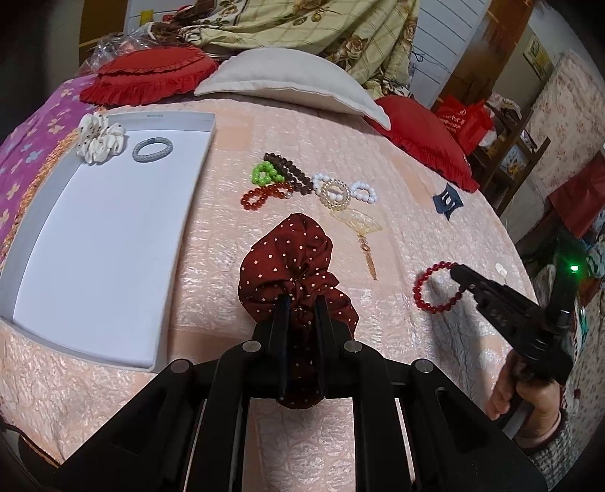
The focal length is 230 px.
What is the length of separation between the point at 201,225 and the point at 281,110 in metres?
0.341

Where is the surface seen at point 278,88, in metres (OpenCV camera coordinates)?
(-0.040, -0.315, 0.384)

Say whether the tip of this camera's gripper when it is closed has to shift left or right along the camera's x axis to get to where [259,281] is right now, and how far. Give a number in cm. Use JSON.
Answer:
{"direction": "left", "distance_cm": 2.0}

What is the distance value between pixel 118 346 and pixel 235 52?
3.022ft

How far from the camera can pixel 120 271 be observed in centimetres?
16.3

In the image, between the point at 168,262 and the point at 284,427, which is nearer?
the point at 284,427

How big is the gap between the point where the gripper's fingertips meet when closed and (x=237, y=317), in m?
0.075

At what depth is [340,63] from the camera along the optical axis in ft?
2.532

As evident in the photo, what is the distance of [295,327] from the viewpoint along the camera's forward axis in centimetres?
11.0

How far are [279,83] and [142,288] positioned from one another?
17.07 inches

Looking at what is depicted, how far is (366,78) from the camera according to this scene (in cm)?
82.6

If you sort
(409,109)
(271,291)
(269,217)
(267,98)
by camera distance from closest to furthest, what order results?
1. (271,291)
2. (269,217)
3. (267,98)
4. (409,109)

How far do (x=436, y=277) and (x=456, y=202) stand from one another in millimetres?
177

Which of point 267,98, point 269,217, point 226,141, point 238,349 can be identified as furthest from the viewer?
point 267,98

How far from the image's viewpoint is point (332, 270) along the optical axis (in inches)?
9.33

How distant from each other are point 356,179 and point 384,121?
0.218 meters

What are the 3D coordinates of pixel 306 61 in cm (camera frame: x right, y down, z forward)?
(1.5, -41.6, 40.0)

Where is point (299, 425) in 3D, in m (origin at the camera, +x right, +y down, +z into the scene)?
(0.000, 0.139, 0.143)

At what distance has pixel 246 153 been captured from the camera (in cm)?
30.7

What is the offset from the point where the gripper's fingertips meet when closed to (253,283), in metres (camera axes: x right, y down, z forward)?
(-0.024, -0.016, -0.010)

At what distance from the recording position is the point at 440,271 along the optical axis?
0.292 m

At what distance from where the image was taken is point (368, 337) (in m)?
0.205

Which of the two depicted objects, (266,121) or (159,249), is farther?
(266,121)

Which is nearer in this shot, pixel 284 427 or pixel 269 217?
pixel 284 427

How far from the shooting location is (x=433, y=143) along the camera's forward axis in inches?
19.65

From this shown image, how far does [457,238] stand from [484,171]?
93.8 cm

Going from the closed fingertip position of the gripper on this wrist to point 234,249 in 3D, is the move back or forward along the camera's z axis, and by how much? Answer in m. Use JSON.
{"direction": "forward", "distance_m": 0.086}
